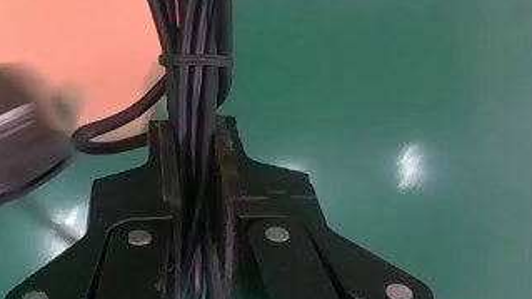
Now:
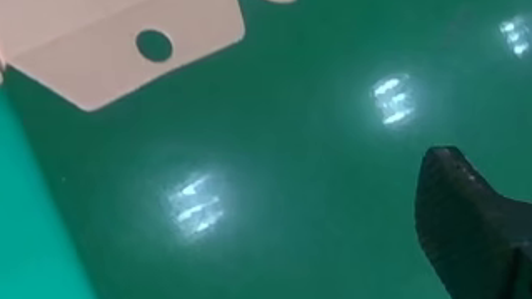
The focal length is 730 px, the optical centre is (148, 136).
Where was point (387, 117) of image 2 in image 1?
hidden
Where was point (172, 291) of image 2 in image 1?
out of view
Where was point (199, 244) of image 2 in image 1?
hidden
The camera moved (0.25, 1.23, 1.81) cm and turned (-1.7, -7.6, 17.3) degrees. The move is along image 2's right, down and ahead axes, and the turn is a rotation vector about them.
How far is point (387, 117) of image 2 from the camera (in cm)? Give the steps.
Match in image 1: hidden, so can't triangulate
Depth ≈ 62.6 cm
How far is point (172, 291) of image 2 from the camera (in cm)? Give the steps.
Match in image 1: out of view, so can't triangulate
Depth ≈ 48.8 cm
